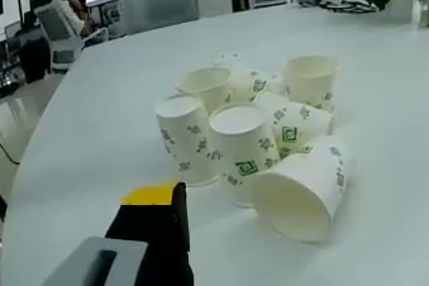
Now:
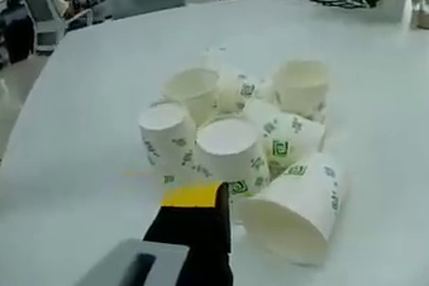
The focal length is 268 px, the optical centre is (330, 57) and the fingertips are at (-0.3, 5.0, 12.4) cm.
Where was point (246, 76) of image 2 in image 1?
[257, 73]
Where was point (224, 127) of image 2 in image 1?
[234, 112]
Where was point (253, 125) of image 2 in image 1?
[263, 111]
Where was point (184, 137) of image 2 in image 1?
[198, 124]
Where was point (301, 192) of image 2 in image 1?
[307, 169]
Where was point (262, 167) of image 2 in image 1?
[271, 149]
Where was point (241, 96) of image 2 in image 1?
[253, 92]
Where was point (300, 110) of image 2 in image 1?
[309, 100]
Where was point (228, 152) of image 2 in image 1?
[236, 132]
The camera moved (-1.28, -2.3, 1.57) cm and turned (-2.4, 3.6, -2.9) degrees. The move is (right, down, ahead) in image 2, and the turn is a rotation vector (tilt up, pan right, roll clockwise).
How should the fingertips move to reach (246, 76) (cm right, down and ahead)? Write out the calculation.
Match in image 1: (257, 73)
Lens distortion: small
With the camera's turn undone = (257, 73) rotated by (2.4, -3.6, 2.9) degrees = (238, 58)
Disparity in y = 58 - 76 = -18 px
Pixels from centre = 58 - 57 = 1 px
Depth = (focal length * move down - pixels from centre * move ahead) / disparity = (268 * (-2.3) - 1 * 1.57) / (-18) = (-616.4 - 1.57) / (-18) = -617.97 / (-18) = 34.3 cm
Right of the camera ≈ -11.2 cm
Down from the camera ≈ 2.5 cm
Offset = (right, down, depth) - fingertips = (-11.2, 2.5, 34.3) - (-0.3, 5.0, 12.4) = (-10.9, -2.5, 21.9) cm
Between the fingers? no
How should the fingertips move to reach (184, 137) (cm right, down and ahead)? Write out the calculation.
Match in image 1: (198, 124)
Lens distortion: too large to triangulate
Depth by eye ≈ 20.3 cm
Right of the camera ≈ -12.9 cm
Down from the camera ≈ 7.0 cm
Offset = (right, down, depth) - fingertips = (-12.9, 7.0, 20.3) - (-0.3, 5.0, 12.4) = (-12.6, 2.0, 7.9) cm
Between the fingers? no
